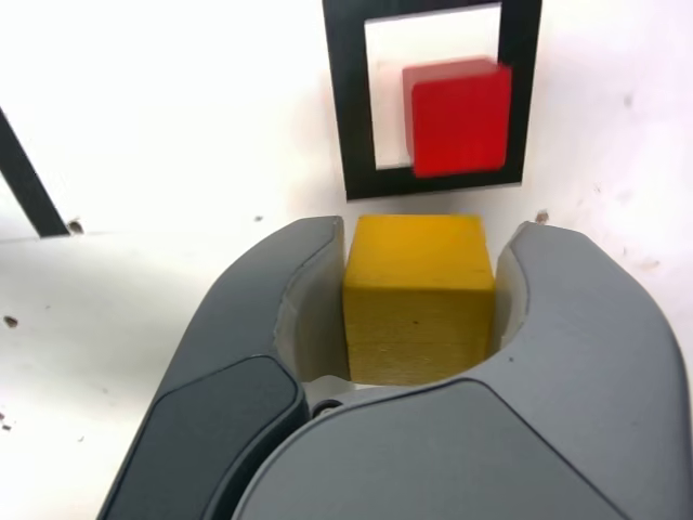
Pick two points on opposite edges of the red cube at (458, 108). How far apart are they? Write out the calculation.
Physical size ≈ 5.2 cm
Endpoints: (455, 59), (463, 172)
Size in the image = √((463 − 455)² + (172 − 59)²) = 113 px
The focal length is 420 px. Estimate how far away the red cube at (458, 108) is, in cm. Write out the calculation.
Distance from the camera = focal length × physical size / size in the image = 420 × 5.2 / 113 = 19.3 cm
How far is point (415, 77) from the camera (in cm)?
18.1
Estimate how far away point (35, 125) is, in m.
0.219
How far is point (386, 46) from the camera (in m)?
0.197
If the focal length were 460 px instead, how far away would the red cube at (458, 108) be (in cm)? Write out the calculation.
Distance from the camera = focal length × physical size / size in the image = 460 × 5.2 / 113 = 21.2 cm
